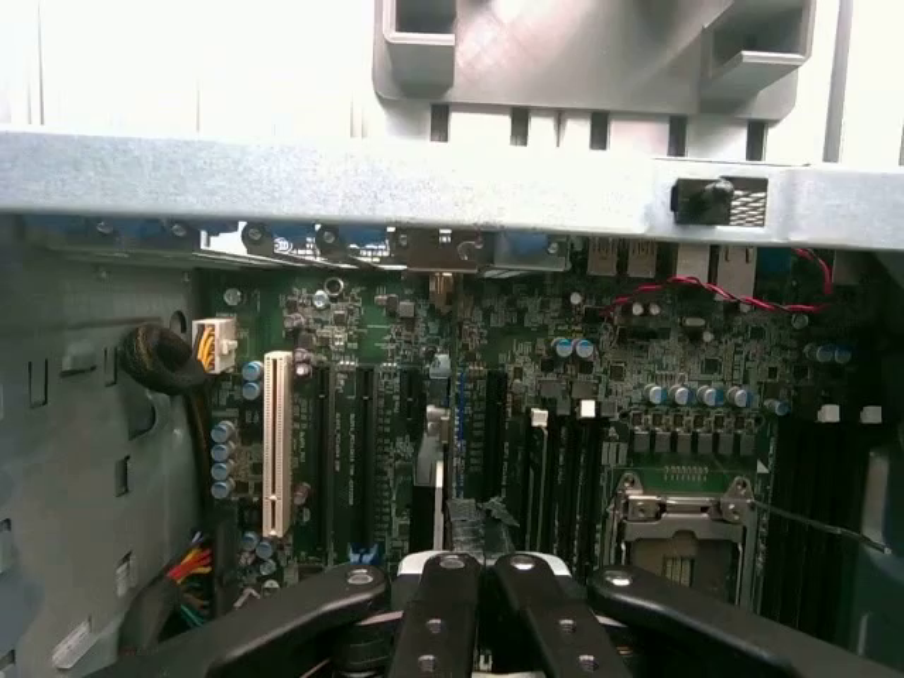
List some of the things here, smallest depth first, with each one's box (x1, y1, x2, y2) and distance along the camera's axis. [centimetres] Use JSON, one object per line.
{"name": "black cable bundle", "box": [120, 323, 208, 396], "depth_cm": 20.5}
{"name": "white power connector", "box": [192, 318, 237, 374], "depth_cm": 24.9}
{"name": "white expansion slot", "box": [263, 352, 292, 538], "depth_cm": 25.7}
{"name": "blue cylindrical capacitor", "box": [242, 360, 264, 381], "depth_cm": 25.8}
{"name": "blue cylindrical capacitor", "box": [242, 381, 263, 401], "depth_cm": 25.8}
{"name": "blue cylindrical capacitor", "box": [210, 442, 234, 462], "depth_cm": 26.0}
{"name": "blue cylindrical capacitor", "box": [210, 420, 236, 444], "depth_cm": 26.0}
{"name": "blue cylindrical capacitor", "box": [210, 460, 234, 480], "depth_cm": 26.1}
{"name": "blue cylindrical capacitor", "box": [210, 479, 234, 500], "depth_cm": 26.2}
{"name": "black memory slot", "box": [483, 370, 507, 500], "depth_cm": 26.3}
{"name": "black memory slot", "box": [311, 366, 335, 554], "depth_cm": 26.4}
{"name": "green circuit board", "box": [206, 266, 866, 585], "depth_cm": 26.4}
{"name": "black memory slot", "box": [555, 417, 581, 568], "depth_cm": 26.5}
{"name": "black memory slot", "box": [537, 401, 566, 555], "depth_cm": 26.7}
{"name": "black memory slot", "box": [517, 414, 544, 551], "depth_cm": 26.8}
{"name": "black memory slot", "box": [576, 420, 603, 582], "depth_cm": 27.0}
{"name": "black memory slot", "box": [352, 366, 377, 548], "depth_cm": 27.1}

